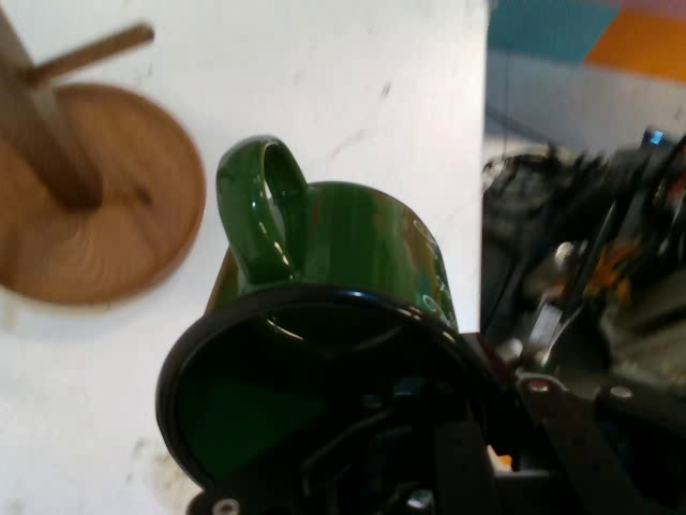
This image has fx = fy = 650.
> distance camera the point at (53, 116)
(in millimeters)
Estimated at 319mm.
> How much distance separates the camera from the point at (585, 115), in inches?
It's 42.7in away.
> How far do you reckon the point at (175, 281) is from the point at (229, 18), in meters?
Close to 0.194m.
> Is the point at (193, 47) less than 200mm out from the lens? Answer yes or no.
No.
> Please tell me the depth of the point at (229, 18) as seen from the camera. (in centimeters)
Close to 45.8cm.
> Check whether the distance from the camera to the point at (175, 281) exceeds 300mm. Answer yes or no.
Yes.
